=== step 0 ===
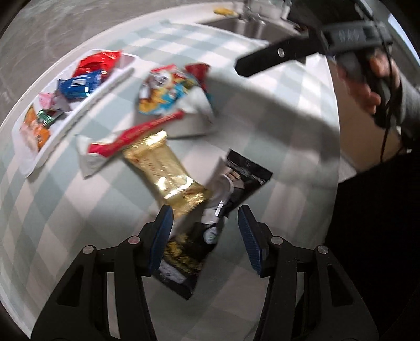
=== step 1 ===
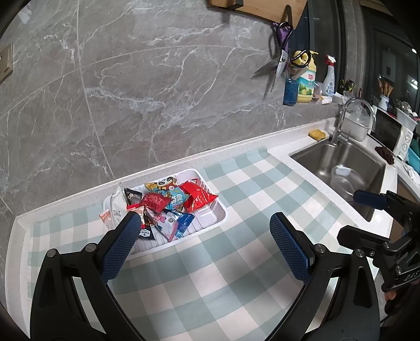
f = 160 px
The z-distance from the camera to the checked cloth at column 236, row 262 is 296 mm.
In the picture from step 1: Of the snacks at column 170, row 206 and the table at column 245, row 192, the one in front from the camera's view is the snacks.
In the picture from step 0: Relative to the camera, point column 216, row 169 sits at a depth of 193 mm.
